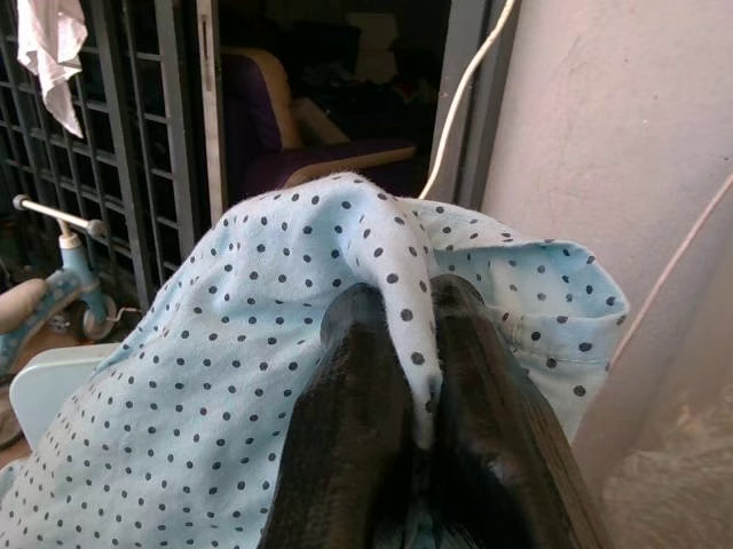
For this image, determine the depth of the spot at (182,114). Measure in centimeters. Roughly 104.6 cm.
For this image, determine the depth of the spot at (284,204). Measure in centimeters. Roughly 9.9 cm.
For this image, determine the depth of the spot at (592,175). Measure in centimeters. Roughly 64.0 cm.
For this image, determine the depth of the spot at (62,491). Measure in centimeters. Roughly 13.1 cm.
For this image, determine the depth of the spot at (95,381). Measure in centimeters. Roughly 14.4 cm.
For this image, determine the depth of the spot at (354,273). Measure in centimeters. Roughly 8.9 cm.
